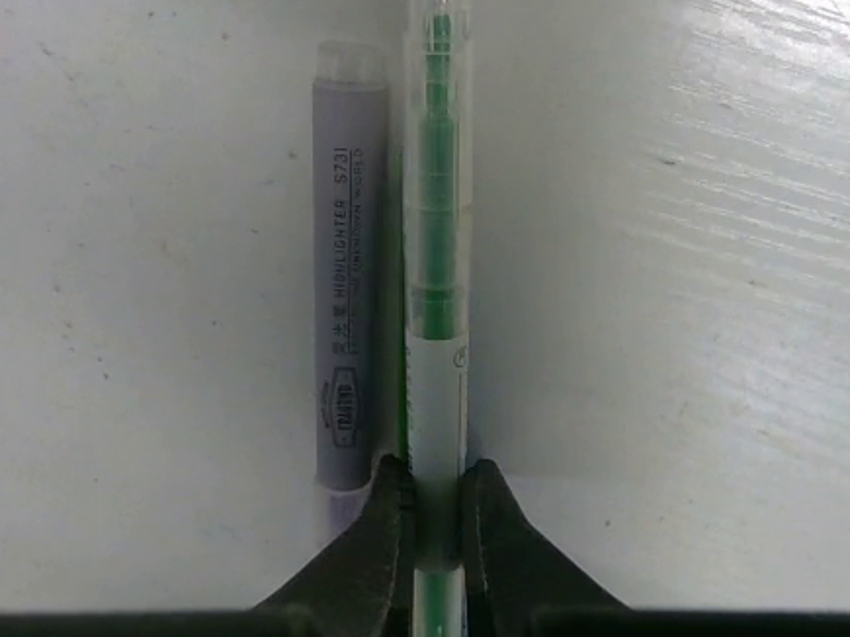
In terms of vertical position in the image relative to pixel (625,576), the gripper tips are further up.
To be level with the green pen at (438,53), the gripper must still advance 29 mm.
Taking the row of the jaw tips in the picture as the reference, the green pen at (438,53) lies above it.
